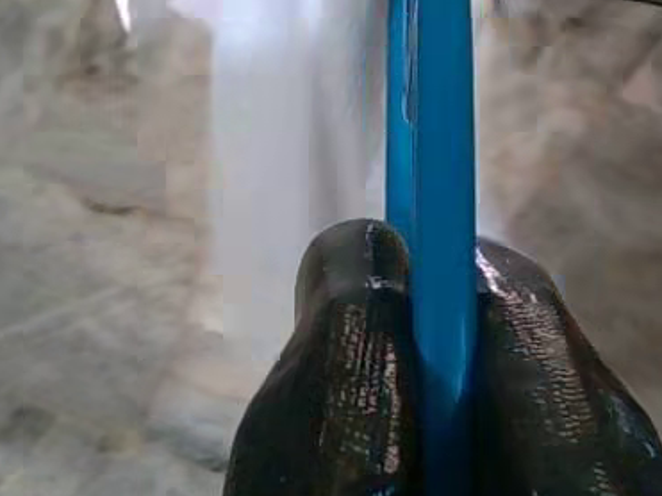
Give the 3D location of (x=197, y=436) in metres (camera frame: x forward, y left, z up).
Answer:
(0.854, 0.151, -0.214)

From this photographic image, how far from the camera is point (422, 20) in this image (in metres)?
0.073

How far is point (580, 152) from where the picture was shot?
41.09 inches

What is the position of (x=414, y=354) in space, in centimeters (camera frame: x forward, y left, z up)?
(6.7, -0.8, -1.0)

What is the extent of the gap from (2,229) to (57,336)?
7.82 inches

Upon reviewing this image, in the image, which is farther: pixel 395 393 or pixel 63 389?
pixel 63 389

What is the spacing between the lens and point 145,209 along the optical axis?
1.023m

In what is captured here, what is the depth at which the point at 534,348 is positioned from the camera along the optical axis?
6.4 cm

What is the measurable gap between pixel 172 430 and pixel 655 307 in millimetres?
606

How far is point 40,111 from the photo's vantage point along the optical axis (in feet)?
3.777

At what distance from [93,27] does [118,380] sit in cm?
66.7

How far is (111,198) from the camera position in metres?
1.040

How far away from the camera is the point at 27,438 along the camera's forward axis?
0.873 meters

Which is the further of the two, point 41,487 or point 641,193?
point 641,193

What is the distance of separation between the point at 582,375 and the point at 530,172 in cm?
100.5

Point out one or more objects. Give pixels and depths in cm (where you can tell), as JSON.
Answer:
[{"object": "white garment", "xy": [277, 4]}, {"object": "blue bar", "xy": [434, 57], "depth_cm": 7.3}]

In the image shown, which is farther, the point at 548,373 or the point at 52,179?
the point at 52,179

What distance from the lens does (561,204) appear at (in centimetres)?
98.9
